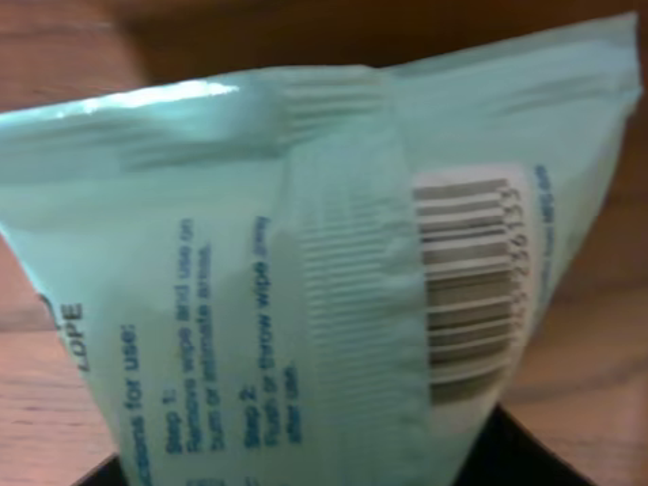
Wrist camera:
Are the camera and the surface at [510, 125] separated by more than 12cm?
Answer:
nope
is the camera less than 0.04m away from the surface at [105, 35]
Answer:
nope
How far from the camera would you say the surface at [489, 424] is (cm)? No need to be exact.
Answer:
It's about 6cm away.
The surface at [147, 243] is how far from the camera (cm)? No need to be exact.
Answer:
6cm from the camera.
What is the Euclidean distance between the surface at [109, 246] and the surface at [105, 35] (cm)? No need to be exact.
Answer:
My estimate is 3cm.
